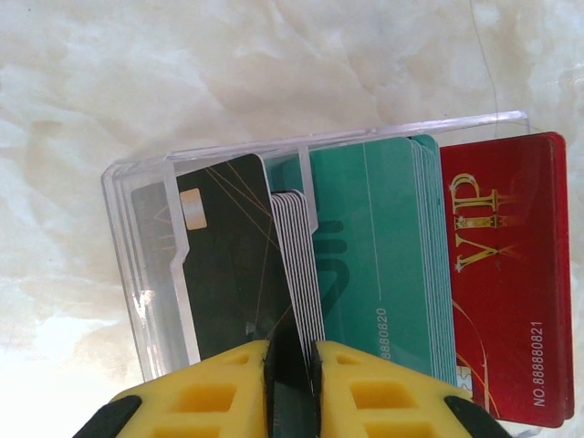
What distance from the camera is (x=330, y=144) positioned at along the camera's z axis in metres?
0.149

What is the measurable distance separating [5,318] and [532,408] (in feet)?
0.549

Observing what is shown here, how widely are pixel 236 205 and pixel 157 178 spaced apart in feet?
0.169

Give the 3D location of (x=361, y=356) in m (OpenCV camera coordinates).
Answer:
(0.015, 0.030, 0.079)

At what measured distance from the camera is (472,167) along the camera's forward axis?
10.7 cm

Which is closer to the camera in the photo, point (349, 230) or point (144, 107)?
point (349, 230)

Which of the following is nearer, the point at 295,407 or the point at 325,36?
the point at 295,407

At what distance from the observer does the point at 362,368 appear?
0.241ft

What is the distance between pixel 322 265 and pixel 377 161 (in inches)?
1.31

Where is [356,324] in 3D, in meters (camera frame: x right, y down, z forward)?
(0.018, 0.028, 0.100)

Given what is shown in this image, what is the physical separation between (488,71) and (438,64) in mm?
33

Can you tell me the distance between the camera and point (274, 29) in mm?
137

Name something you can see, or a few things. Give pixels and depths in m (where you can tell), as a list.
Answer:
- credit cards (384, 256): 0.096 m
- clear tray (137, 238)

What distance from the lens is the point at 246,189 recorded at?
86 mm

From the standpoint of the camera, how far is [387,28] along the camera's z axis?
0.512ft

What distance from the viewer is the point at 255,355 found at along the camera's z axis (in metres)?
0.080

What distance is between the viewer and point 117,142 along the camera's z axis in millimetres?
120

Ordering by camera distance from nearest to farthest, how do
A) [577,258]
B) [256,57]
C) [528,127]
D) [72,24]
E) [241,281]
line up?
[241,281] → [72,24] → [256,57] → [528,127] → [577,258]
